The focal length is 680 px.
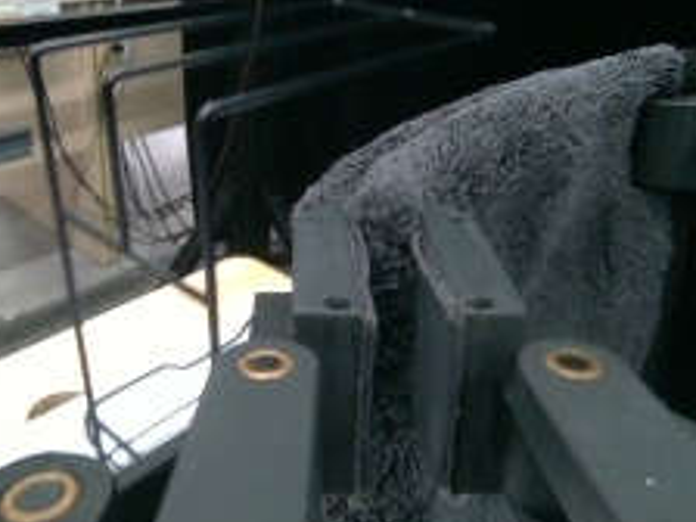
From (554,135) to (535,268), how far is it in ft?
0.102

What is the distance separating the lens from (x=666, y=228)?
187 millimetres

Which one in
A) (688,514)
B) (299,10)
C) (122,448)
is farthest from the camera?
(299,10)

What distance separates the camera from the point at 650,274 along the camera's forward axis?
0.184 metres

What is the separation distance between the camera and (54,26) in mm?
1046

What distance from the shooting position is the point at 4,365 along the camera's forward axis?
50.8 cm

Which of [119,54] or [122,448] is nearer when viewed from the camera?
[122,448]

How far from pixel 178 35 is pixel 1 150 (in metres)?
0.492

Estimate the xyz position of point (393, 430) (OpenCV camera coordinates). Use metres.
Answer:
(0.007, 0.025, 0.103)

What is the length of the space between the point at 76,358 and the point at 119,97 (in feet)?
3.878

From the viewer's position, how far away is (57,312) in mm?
1551

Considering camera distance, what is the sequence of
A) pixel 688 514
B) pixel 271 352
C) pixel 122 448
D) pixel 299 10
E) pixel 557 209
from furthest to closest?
pixel 299 10
pixel 122 448
pixel 557 209
pixel 271 352
pixel 688 514

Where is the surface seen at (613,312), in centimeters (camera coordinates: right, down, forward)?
(7.0, 1.3, 18.2)

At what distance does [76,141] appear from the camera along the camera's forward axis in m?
1.524

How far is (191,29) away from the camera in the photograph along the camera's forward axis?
1.254m

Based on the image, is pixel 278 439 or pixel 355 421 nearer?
pixel 278 439

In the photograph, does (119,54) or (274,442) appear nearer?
(274,442)

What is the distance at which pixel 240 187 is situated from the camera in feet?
5.020

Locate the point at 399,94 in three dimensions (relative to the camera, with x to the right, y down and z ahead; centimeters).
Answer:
(10.7, -35.1, 141.3)

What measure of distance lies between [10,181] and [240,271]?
156.6cm

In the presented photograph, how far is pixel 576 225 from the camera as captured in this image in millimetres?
167

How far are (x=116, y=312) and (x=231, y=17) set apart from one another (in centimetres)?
87.2

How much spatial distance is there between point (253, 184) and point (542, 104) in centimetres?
140.0
